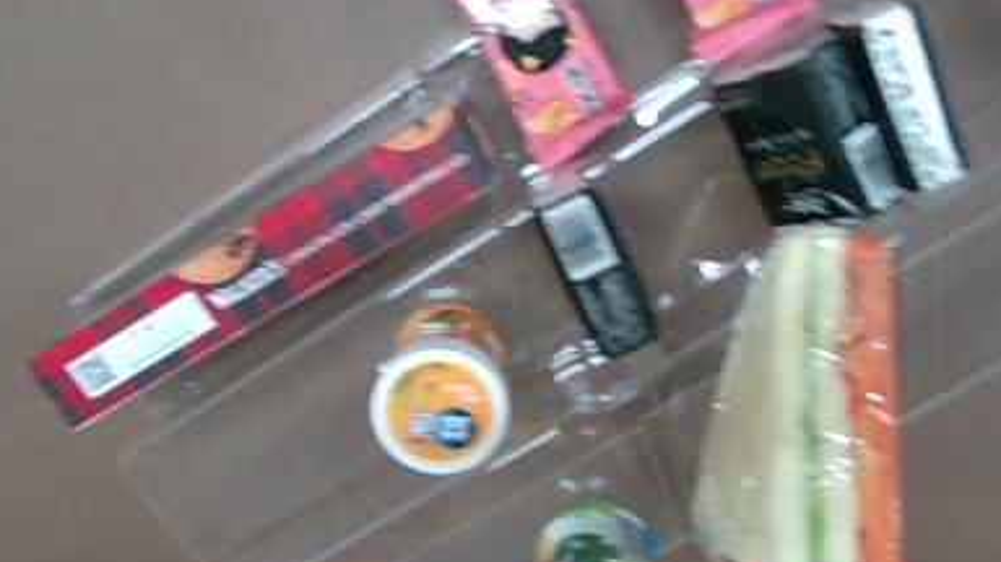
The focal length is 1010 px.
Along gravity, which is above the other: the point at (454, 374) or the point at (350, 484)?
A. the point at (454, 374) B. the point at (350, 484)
A
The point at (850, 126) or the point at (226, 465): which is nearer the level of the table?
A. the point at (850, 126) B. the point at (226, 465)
B
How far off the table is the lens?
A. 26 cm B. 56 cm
B
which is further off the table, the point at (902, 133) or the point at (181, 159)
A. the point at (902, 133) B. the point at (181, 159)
A
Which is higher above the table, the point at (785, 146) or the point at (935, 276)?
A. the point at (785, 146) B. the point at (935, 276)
A
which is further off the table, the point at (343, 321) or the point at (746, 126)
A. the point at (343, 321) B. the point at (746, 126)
B
